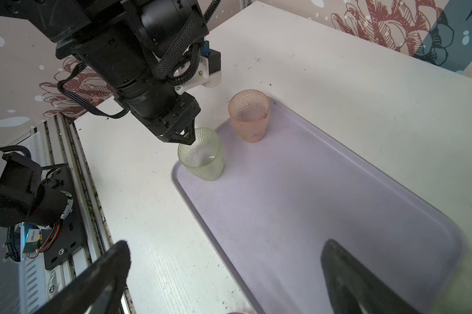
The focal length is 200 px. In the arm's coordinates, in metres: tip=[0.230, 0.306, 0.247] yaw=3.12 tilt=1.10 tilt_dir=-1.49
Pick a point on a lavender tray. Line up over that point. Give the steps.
Lavender tray: pixel (310, 208)
Going straight down, the gripper lands at: (257, 273)
Error right in the picture ≈ 0.092 m
Error up in the picture ≈ 0.081 m
Picture right, in the arm's axes = (cos(yaw), sin(yaw)) = (cos(3.12), sin(3.12)) = (-1.000, 0.022)
Picture up, in the arm's axes = (-sin(yaw), cos(yaw)) = (-0.022, -1.000)
Move = error right × picture right + error up × picture up = 0.092 × (-1.000, 0.022) + 0.081 × (-0.022, -1.000) = (-0.094, -0.079) m
Goal = tip + move = (0.230, 0.306) + (-0.094, -0.079) = (0.136, 0.227) m
Length of the move = √((-0.094)² + (-0.079)²) = 0.123 m
Lined up before the move (within 0.02 m)? 0.123 ≥ 0.02, so no
